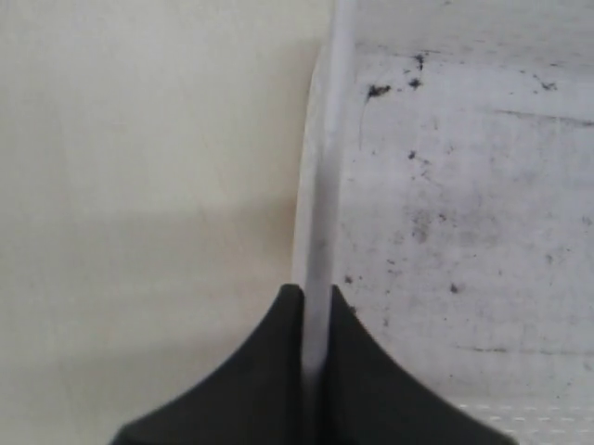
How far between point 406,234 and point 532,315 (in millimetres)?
63

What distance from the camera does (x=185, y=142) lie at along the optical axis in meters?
0.17

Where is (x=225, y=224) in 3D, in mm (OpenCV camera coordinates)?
(-27, 8, 173)

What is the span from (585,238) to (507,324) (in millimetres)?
47

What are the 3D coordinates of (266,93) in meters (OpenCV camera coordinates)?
(-0.011, -0.040, 0.167)

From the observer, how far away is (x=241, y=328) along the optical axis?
0.596 feet

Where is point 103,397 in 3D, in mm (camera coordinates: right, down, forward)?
(-75, 75, 179)

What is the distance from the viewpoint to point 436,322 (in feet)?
0.60

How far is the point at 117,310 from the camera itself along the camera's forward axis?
174 millimetres

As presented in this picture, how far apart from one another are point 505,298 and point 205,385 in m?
0.15

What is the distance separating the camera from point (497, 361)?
0.19m

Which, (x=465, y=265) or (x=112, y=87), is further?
(x=465, y=265)

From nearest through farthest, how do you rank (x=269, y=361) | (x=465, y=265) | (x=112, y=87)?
1. (x=269, y=361)
2. (x=112, y=87)
3. (x=465, y=265)

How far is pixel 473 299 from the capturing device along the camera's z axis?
0.607 feet

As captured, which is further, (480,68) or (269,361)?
(480,68)

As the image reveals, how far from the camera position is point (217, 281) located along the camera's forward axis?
0.18 meters

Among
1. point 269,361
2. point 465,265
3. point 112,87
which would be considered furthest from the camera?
point 465,265

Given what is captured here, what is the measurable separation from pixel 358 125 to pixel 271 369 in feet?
0.39

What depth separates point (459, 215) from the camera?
0.598 feet

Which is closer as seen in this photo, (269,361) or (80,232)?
(269,361)

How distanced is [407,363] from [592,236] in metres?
0.09

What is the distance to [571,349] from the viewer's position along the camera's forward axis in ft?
0.62

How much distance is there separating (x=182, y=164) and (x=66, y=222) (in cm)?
4.6
